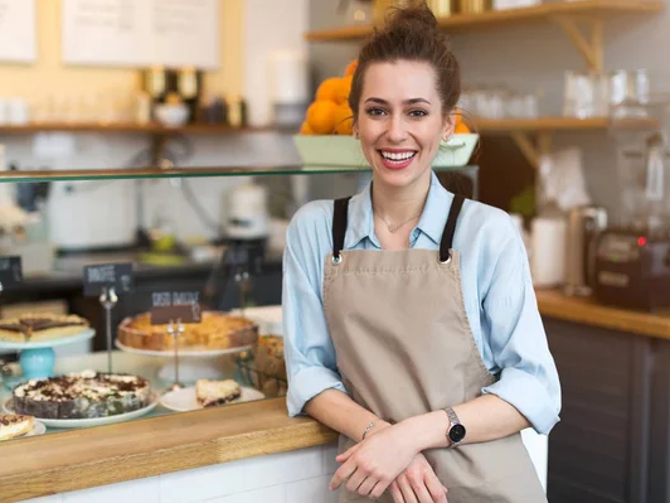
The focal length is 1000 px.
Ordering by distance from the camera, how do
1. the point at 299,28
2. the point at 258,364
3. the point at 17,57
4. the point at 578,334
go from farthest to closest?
the point at 299,28
the point at 17,57
the point at 578,334
the point at 258,364

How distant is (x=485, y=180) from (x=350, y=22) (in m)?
1.24

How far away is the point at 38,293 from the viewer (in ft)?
12.8

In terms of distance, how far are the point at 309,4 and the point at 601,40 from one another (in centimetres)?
208

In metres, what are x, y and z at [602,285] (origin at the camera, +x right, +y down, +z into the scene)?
(0.86, 0.11, 3.20)

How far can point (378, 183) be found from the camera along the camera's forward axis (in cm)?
173

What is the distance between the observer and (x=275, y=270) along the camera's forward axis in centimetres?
244

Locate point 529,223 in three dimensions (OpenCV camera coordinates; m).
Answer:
(0.77, -0.11, 3.97)

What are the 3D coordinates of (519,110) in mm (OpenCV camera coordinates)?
(686, -524, 3712)

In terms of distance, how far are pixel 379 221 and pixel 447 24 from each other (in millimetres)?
2483

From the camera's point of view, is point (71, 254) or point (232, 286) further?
point (71, 254)

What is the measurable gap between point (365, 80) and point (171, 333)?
712 mm

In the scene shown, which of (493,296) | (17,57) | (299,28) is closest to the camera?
(493,296)

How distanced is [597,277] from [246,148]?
8.10ft

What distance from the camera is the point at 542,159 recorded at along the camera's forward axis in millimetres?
3751

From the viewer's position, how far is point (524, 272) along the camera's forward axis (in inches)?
65.8

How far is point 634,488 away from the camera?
3.00 m

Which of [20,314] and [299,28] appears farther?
[299,28]

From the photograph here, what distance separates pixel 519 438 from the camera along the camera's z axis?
5.51ft

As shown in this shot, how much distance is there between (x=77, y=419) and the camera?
1769 mm

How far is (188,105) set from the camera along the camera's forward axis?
490 centimetres

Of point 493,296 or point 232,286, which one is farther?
point 232,286
